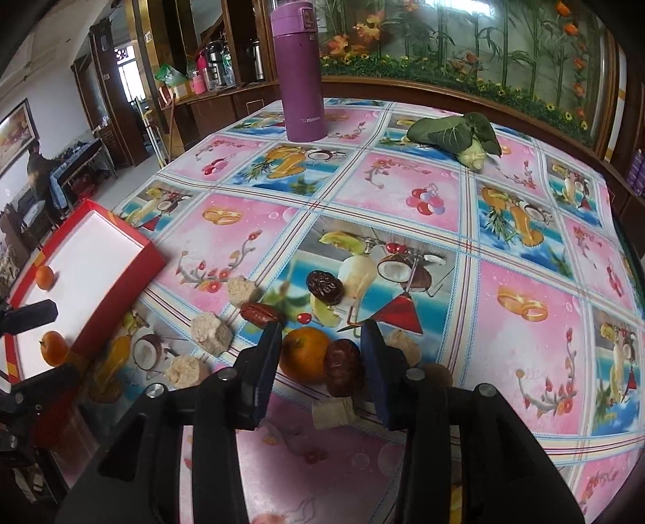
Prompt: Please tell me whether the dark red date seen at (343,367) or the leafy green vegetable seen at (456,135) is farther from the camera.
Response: the leafy green vegetable

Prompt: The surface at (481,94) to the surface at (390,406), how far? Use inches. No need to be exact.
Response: 50 inches

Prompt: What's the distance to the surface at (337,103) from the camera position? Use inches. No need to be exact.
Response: 17 inches

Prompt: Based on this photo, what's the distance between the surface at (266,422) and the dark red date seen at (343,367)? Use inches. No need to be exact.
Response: 2 inches

